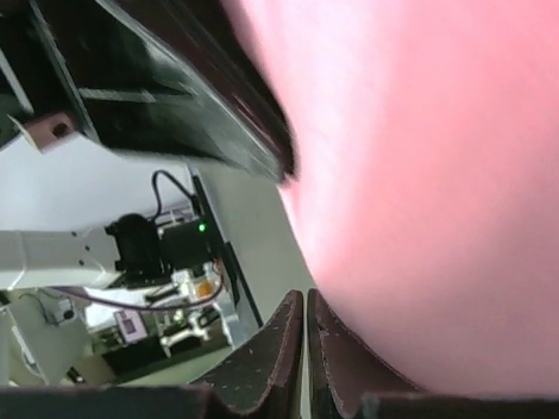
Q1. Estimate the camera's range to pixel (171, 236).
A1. 62.1 cm

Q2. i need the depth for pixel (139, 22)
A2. 13.5 cm

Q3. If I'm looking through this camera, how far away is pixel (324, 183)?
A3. 13.4 cm

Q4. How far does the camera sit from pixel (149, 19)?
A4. 13.7 cm

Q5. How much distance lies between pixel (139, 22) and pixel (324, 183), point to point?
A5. 6.8 cm

